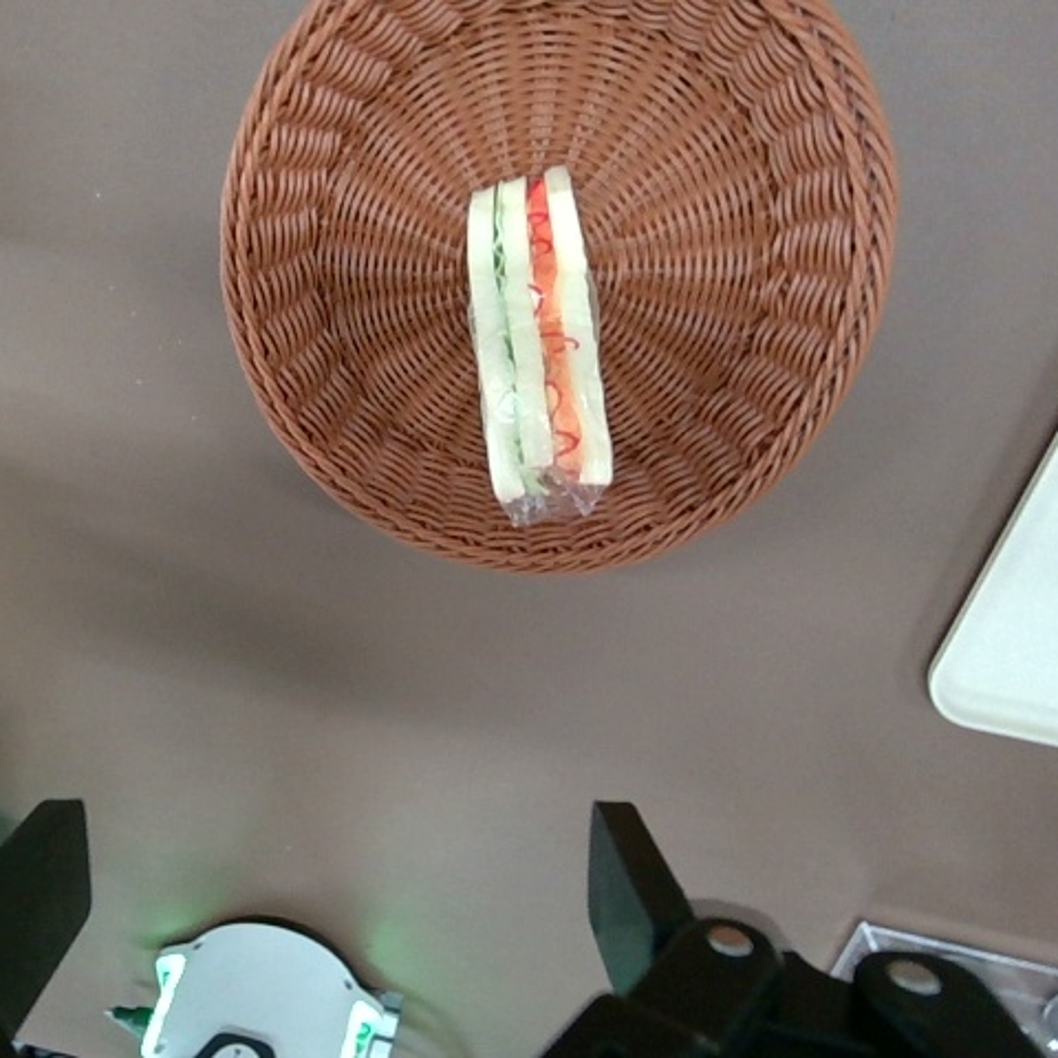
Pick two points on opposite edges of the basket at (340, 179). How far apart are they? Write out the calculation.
Actual span ≈ 28.9 cm
Opposite edges: (223, 286), (884, 286)
Apparent span = 884 − 223 = 661 px
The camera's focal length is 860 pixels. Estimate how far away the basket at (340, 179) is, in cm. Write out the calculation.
Depth = focal length × actual span ÷ apparent span = 860 × 28.9 ÷ 661 = 37.6 cm
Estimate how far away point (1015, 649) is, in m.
0.476
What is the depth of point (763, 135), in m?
0.376
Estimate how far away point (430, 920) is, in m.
0.644
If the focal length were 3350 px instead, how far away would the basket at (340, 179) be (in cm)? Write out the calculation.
Depth = focal length × actual span ÷ apparent span = 3350 × 28.9 ÷ 661 = 146.5 cm
